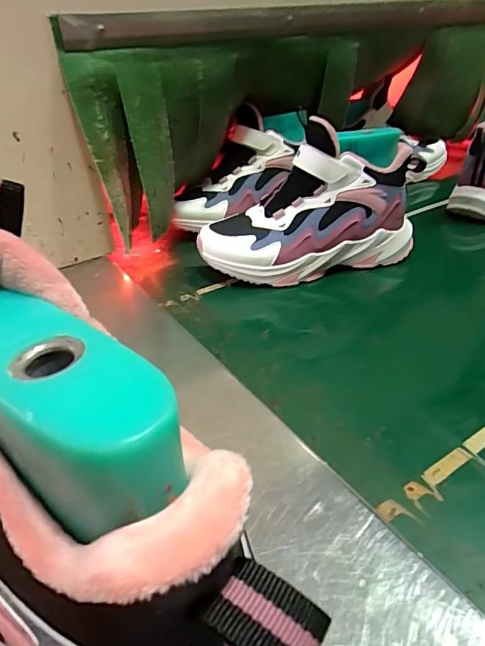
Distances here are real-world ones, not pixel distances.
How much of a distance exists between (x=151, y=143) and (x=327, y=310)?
282mm

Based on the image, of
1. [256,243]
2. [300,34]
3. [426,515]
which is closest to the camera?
[426,515]

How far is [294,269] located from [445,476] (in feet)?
0.92

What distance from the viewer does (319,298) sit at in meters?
0.54

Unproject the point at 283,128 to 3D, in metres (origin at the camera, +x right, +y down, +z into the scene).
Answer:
(0.059, -0.280, 0.657)

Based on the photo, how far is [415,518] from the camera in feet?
0.87

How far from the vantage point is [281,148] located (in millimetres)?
639

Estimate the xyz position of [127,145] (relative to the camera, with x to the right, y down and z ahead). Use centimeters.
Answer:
(-12.8, -19.8, 50.8)

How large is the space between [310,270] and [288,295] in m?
0.04

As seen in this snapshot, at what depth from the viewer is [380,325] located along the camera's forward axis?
2.175 feet

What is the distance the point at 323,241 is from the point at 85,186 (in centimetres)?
27.4

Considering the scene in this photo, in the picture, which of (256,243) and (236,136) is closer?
(256,243)

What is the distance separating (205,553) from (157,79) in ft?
1.73

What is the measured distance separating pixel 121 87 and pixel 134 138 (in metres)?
0.05

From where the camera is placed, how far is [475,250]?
66.0 cm

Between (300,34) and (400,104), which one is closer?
(300,34)

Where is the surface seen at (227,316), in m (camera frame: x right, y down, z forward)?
(-0.018, -0.008, 0.522)

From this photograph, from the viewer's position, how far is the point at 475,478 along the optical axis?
0.28 metres

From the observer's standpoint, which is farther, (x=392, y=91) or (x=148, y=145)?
(x=392, y=91)

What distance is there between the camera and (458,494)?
0.28 meters

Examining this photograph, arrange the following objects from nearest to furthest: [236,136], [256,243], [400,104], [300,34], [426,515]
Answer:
[426,515] → [256,243] → [300,34] → [236,136] → [400,104]

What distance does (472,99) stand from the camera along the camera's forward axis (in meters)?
0.81

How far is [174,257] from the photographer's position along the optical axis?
604 mm
